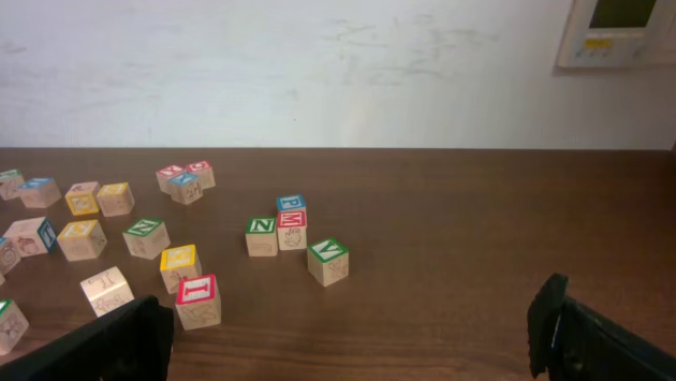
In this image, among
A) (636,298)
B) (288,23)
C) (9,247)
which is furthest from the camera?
(288,23)

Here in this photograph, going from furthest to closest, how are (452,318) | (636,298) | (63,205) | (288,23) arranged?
1. (288,23)
2. (63,205)
3. (636,298)
4. (452,318)

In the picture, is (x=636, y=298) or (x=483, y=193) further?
(x=483, y=193)

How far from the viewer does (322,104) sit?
0.598 metres

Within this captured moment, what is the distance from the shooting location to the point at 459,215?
445 mm

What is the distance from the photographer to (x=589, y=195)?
0.491m

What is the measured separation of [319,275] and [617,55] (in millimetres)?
595

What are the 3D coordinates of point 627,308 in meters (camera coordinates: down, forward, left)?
(0.107, 0.316, -0.261)

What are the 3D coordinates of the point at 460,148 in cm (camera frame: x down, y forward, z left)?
(-7.7, 63.7, -22.4)

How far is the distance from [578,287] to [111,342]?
1.289ft

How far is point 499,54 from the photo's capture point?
560mm

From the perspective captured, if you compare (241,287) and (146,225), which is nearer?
(241,287)

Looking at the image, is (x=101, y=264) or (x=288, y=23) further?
(x=288, y=23)

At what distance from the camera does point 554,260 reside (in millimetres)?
372

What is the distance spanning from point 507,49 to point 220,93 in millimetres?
475

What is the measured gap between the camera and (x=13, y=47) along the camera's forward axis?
55.2 cm

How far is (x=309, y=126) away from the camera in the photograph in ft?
2.025

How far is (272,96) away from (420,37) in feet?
0.847

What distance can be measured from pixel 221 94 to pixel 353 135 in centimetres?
23.9

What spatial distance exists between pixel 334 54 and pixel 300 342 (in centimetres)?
43.9

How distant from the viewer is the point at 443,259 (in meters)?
0.372

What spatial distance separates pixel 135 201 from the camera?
1.554 feet

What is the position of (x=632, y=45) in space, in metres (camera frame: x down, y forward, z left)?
(-0.229, 0.550, -0.464)
